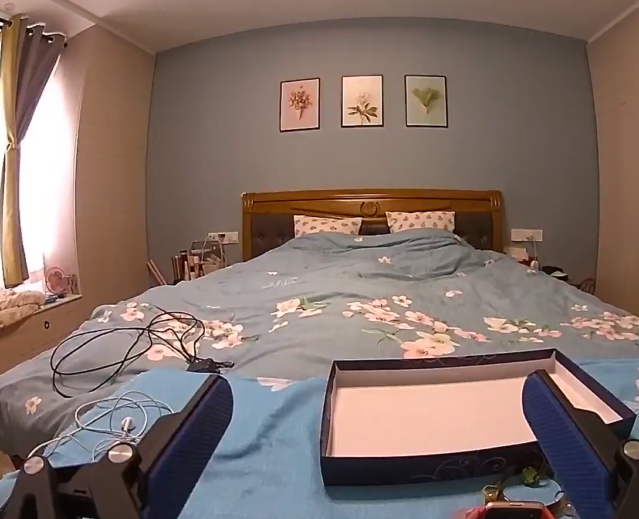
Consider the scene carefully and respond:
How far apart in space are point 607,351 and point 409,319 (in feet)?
1.65

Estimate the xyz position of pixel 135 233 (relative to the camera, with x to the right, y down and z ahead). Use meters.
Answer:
(-1.494, -0.213, 2.650)

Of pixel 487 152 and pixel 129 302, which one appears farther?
pixel 487 152

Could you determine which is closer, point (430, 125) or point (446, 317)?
point (446, 317)

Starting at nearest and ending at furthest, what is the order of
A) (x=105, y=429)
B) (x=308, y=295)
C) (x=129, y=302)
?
(x=105, y=429) < (x=308, y=295) < (x=129, y=302)

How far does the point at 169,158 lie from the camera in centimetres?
269.2

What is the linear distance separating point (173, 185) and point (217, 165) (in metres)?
0.43

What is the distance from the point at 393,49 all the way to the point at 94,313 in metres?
2.45

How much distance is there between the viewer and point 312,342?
692mm

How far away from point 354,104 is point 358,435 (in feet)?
7.96

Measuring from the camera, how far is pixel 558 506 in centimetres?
17.7

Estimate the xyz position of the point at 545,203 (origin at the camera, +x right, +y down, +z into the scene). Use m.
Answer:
(1.604, -0.425, 2.215)

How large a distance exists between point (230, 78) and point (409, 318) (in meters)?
2.44

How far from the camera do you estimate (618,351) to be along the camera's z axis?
57.6 cm

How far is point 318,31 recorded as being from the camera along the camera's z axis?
2.36m

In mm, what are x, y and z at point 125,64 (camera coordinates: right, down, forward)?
(-1600, -1524, 2257)

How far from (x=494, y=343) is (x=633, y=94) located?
223.1 centimetres

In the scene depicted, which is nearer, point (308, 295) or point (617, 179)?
point (308, 295)

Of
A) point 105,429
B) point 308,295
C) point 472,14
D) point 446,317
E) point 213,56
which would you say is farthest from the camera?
point 213,56

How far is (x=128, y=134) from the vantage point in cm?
246.5

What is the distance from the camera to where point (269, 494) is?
239 millimetres

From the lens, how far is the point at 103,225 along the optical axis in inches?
89.58

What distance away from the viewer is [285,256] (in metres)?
1.96
